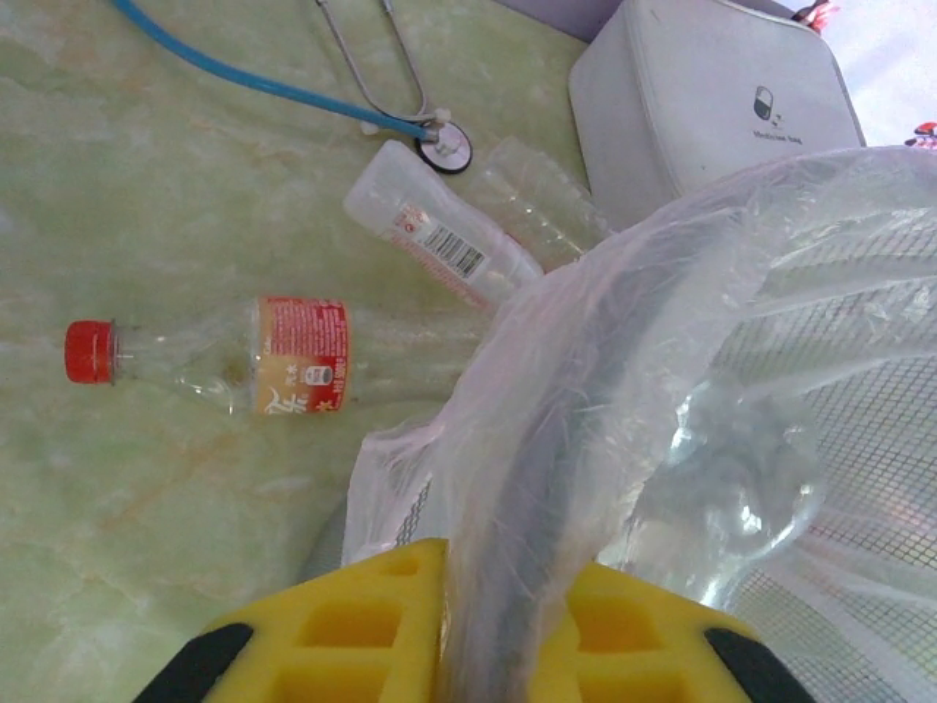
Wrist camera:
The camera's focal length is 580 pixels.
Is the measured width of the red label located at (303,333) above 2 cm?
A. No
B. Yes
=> B.
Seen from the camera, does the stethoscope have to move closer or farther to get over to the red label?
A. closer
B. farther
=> A.
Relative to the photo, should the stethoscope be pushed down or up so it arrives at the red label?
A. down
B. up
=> A.
